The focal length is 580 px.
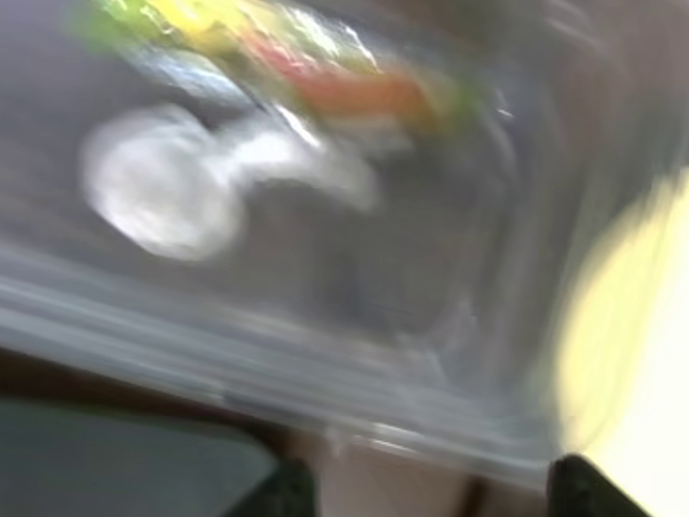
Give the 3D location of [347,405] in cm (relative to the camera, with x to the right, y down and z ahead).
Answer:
(0.2, 5.8, 22.6)

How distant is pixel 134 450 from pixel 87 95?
131mm

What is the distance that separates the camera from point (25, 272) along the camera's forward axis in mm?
221

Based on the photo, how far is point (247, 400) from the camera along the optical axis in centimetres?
22.4

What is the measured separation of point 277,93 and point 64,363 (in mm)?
126

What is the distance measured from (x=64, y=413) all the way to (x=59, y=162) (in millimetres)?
90

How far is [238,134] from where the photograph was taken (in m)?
0.228

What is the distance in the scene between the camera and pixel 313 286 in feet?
0.729

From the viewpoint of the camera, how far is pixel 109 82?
0.748 feet

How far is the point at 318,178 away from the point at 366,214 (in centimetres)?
2.3

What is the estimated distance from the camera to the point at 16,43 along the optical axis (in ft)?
0.748

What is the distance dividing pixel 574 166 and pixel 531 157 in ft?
0.063

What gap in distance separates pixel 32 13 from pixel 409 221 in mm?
156

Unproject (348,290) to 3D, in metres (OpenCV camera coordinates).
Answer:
(0.002, 0.012, 0.223)

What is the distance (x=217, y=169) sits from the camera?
8.95 inches

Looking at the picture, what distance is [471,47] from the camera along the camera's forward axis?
0.237 metres

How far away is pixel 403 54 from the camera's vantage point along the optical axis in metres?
0.234

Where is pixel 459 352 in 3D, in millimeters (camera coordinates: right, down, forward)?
(46, 38, 226)
